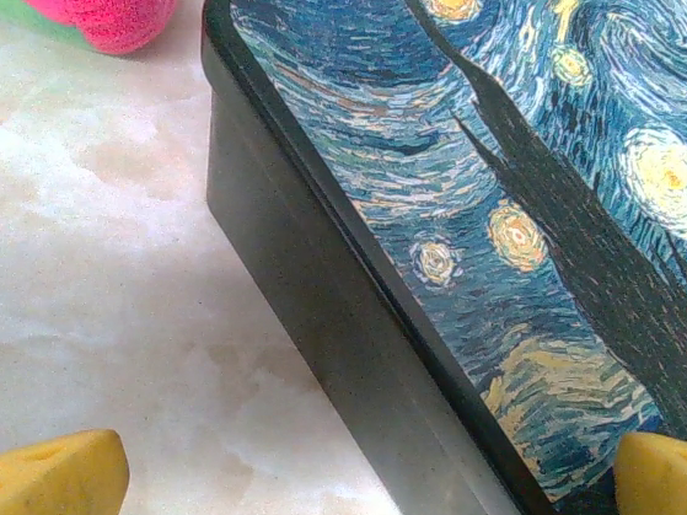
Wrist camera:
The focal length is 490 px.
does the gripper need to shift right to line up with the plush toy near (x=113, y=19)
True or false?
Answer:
False.
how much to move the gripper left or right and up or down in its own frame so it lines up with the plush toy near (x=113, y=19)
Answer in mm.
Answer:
70 to the left / 79 up
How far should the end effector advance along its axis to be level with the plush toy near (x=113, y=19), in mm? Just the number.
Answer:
80
